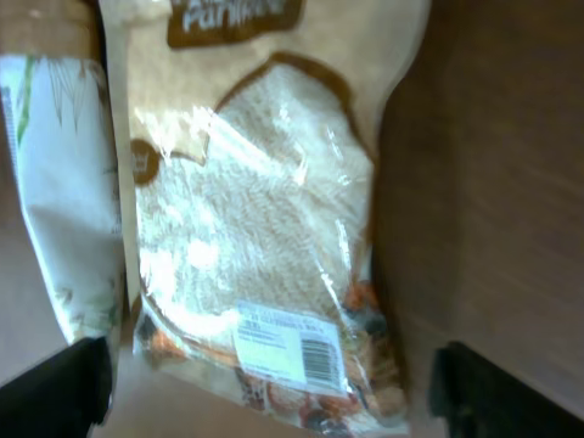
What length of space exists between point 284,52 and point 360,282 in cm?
9.1

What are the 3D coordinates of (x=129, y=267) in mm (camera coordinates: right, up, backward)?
(-89, -26, -211)

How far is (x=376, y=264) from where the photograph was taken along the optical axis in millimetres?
166

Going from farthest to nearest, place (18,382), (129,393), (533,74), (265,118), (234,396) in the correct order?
(129,393)
(234,396)
(265,118)
(533,74)
(18,382)

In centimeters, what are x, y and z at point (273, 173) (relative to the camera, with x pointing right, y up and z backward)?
(-0.8, 1.8, -16.0)

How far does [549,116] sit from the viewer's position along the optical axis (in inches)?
5.17

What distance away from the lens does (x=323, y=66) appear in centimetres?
14.2

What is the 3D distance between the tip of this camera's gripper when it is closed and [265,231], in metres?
0.076

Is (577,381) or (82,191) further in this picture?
(82,191)

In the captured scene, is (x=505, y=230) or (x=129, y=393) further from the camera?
(x=129, y=393)

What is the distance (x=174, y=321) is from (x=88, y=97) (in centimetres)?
12.2

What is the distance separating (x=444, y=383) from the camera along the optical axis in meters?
0.091

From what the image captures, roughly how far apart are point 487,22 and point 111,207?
0.196 meters

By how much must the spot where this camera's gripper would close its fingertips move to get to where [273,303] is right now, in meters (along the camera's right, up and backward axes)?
(-0.001, 0.000, -0.069)

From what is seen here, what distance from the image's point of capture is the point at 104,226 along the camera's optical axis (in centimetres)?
21.7

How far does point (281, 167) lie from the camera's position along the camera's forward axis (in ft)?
0.516

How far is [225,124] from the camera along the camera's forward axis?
0.168 m

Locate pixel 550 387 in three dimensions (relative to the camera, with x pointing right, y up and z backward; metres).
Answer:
(0.092, -0.060, -0.146)

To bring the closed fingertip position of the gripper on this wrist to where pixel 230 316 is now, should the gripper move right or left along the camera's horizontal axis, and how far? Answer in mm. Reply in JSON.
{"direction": "left", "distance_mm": 21}

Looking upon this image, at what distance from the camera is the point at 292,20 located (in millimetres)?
147

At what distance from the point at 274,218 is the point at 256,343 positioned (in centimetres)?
5.6

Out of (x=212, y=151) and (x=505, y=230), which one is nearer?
(x=505, y=230)

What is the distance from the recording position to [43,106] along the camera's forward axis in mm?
180

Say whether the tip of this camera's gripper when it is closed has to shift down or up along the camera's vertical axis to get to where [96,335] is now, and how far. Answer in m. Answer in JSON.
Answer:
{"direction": "down", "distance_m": 0.028}

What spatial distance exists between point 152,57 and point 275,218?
98 millimetres

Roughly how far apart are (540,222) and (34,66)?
220mm

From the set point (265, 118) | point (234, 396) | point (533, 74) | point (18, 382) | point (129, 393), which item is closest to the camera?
point (18, 382)
